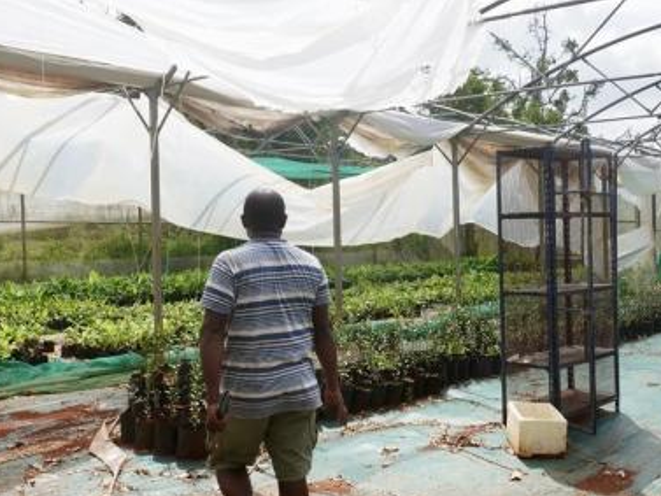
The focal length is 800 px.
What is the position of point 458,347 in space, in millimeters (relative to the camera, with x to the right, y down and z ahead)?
(1270, 984, 7854)

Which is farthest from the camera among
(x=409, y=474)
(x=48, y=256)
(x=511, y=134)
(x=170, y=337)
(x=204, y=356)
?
(x=48, y=256)

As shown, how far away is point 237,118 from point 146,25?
3.95 m

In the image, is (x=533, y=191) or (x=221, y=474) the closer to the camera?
(x=221, y=474)

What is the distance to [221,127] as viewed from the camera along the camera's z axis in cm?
873

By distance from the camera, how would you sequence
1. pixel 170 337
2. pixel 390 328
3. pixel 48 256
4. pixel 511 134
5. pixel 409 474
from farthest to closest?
pixel 48 256, pixel 511 134, pixel 170 337, pixel 390 328, pixel 409 474

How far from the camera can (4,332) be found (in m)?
9.14

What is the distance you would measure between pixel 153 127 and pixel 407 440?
3725 mm

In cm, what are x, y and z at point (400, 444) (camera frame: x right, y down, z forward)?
(50, 139, 571)

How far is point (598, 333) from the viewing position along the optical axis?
6699 mm

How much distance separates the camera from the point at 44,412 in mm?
7006

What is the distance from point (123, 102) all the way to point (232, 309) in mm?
6041

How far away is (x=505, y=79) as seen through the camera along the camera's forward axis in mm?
26403

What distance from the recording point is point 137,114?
796 centimetres

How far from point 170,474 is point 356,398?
190 centimetres

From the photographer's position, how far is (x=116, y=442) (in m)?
5.93

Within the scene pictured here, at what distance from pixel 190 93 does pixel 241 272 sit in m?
4.89

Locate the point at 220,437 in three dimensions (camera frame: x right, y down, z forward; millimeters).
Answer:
(-432, 748, 3265)

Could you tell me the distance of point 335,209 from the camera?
8.81 meters

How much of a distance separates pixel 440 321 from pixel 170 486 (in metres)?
4.15

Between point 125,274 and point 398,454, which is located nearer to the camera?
point 398,454

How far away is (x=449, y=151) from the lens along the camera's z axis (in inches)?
450
